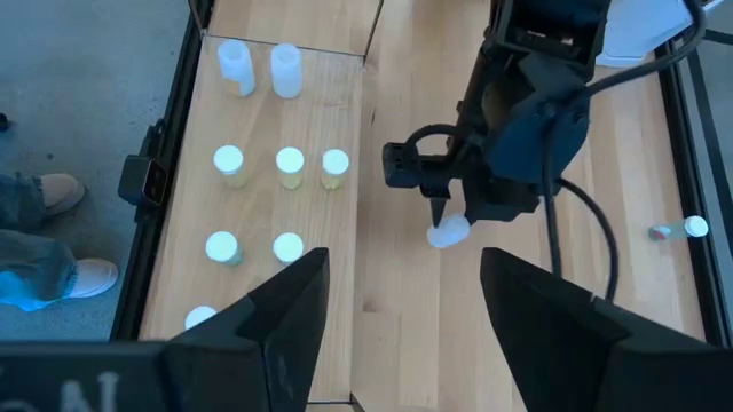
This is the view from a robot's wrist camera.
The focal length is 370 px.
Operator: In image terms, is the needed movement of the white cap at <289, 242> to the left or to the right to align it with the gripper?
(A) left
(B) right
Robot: B
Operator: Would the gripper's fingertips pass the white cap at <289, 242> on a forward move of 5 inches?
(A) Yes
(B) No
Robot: B
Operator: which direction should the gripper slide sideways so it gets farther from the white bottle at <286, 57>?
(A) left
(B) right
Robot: B
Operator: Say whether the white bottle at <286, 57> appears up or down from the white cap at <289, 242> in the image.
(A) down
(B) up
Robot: B
